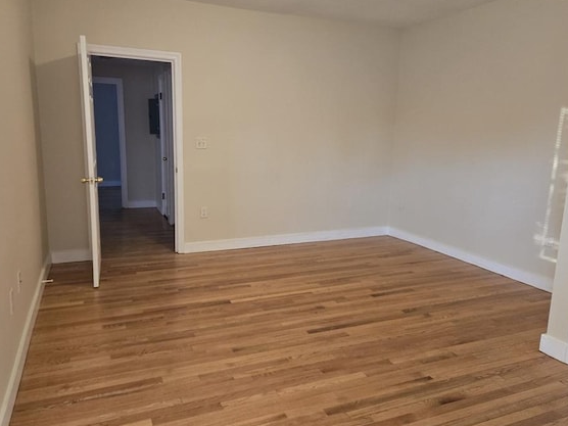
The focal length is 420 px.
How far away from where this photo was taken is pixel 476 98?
4.33 meters

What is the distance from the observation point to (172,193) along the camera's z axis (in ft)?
19.7

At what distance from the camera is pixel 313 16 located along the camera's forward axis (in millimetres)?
4665

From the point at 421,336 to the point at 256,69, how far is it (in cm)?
313

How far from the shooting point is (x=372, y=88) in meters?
5.22

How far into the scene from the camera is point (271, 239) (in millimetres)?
4989

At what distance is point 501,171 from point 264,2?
2813 mm

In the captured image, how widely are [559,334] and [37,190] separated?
3.90m

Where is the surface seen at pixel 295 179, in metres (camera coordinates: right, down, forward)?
(0.14, -0.40, 4.99)

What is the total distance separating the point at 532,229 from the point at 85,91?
400cm

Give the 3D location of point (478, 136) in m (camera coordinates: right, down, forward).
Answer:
(1.95, -0.77, 4.34)

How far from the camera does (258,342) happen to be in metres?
2.74

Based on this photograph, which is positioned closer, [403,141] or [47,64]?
[47,64]

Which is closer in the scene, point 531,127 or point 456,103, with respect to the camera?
point 531,127

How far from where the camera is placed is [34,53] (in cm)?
365

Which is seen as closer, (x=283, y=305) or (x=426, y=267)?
(x=283, y=305)

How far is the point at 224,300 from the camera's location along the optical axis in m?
3.36

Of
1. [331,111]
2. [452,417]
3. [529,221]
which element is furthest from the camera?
[331,111]

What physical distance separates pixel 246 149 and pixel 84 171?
1675mm

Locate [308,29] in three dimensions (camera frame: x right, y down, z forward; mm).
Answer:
(266, -2054, 4720)

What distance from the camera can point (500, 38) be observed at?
405cm

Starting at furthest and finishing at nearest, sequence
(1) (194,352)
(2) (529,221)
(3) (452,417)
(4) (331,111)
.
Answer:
(4) (331,111), (2) (529,221), (1) (194,352), (3) (452,417)

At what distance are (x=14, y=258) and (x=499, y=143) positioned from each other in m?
4.11
